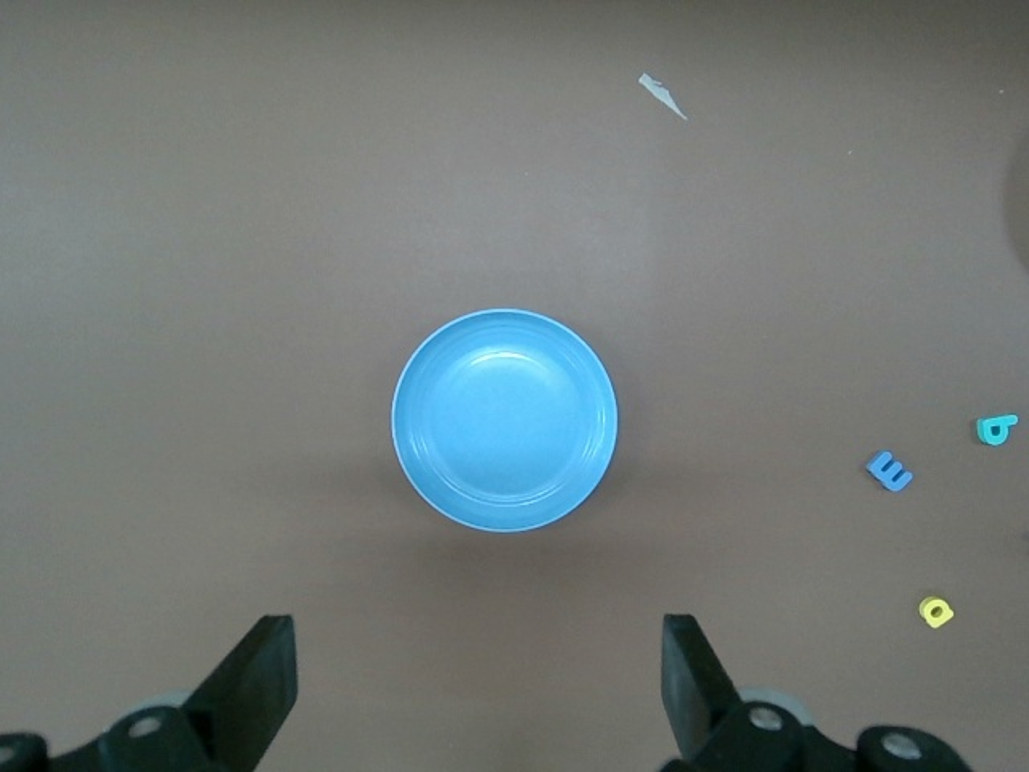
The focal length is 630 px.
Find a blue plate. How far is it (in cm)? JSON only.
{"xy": [505, 410], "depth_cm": 56.2}
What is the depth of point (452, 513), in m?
0.555
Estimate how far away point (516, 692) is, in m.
0.589
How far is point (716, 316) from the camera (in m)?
0.557
